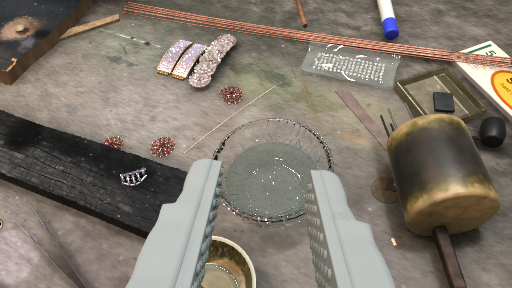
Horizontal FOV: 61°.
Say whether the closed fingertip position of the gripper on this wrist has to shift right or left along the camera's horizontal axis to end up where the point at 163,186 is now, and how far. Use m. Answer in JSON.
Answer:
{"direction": "left", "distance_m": 0.077}

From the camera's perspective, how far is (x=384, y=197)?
34.7 centimetres

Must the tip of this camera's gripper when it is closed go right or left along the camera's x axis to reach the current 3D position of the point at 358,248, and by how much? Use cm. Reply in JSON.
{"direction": "right", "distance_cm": 2.4}

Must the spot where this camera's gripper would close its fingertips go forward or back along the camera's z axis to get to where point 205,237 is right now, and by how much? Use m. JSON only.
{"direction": "back", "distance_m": 0.047}

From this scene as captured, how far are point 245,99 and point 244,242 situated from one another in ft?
0.488

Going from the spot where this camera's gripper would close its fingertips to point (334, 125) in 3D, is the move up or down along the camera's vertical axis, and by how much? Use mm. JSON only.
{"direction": "up", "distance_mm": 32}

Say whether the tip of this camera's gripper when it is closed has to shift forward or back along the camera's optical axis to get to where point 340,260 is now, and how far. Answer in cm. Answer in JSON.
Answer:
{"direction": "back", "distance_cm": 5.7}

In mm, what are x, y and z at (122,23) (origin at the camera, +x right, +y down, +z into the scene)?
(-156, -141, 512)

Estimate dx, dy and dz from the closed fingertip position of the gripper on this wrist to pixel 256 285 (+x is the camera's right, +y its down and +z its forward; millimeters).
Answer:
(-3, 86, 145)

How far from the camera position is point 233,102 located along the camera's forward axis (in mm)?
423

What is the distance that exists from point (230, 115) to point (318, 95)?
87mm

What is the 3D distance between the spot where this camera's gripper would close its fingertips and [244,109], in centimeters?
25.4

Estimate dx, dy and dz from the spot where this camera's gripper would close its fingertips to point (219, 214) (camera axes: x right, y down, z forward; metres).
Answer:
(-0.032, 0.041, 0.182)

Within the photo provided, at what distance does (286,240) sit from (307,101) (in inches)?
5.67

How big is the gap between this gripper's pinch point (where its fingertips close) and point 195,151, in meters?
0.230

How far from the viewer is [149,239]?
11.0cm

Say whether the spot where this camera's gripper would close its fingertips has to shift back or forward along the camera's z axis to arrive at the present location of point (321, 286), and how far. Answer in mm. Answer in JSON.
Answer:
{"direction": "back", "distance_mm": 51}

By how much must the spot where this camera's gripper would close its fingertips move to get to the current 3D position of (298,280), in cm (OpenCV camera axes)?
(2.7, 8.2, 14.5)

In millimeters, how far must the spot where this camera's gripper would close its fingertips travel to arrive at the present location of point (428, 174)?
168

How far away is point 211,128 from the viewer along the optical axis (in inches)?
15.93
